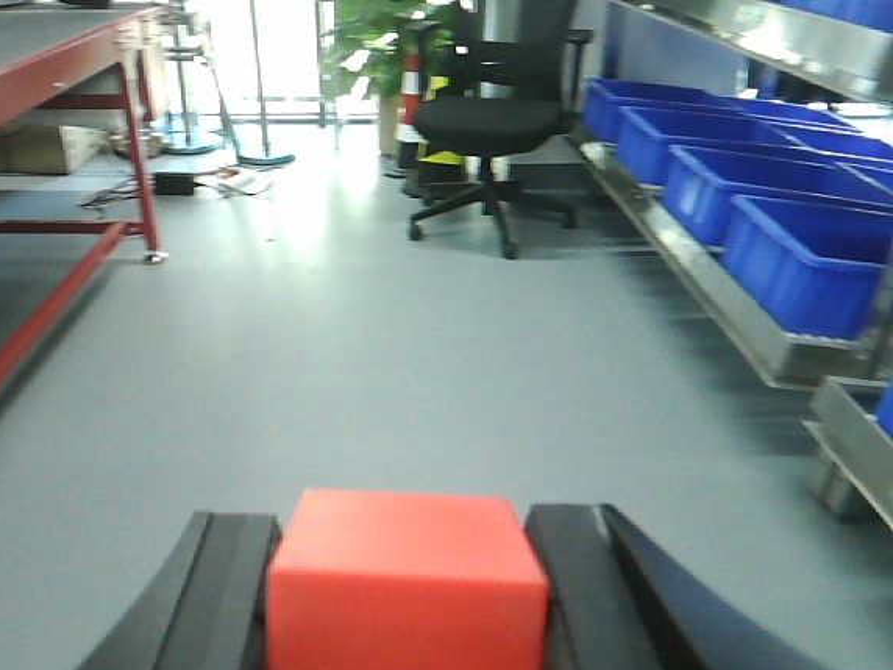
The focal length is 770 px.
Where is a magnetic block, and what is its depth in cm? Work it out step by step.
Location: (405, 612)
Edge pixels: (267, 620), (544, 620)
Apparent span = 544 - 267 = 277 px
Physical span ≈ 3.3 cm
Distance from the camera = focal length · physical span / apparent span = 770 · 3.3 / 277 = 9.2 cm
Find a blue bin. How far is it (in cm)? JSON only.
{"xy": [807, 258], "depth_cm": 141.6}
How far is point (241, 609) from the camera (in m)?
0.090
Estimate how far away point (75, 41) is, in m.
2.044
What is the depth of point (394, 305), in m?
2.406
